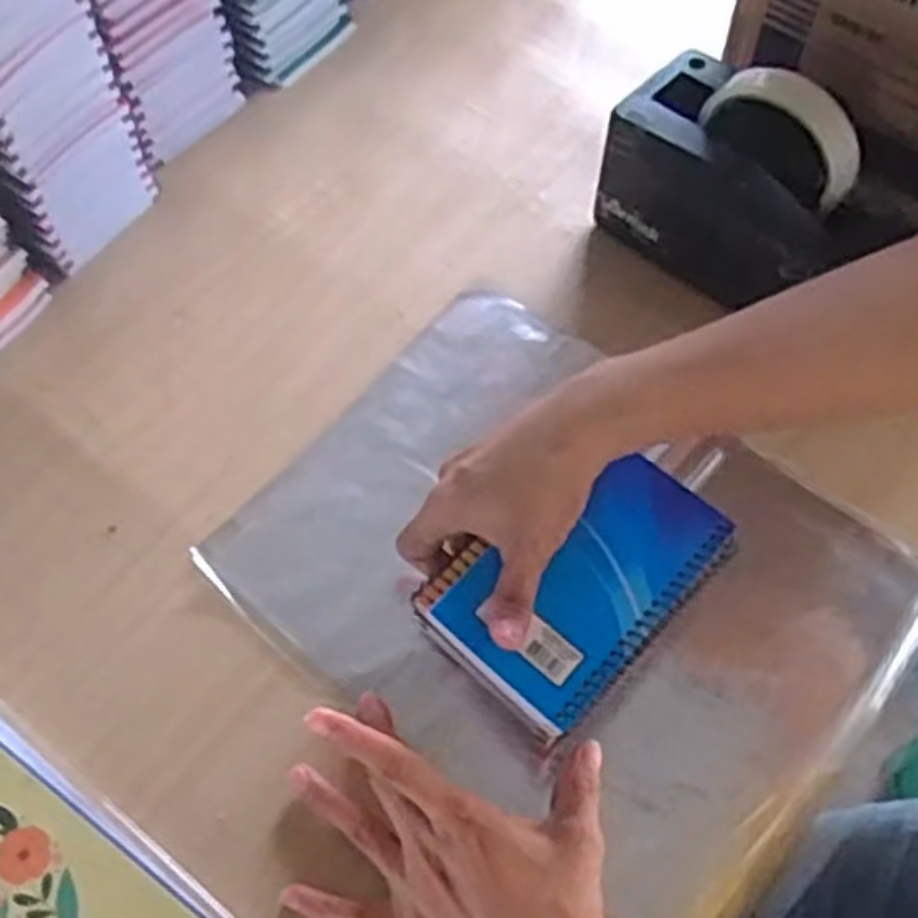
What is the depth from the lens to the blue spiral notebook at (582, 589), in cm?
48.5
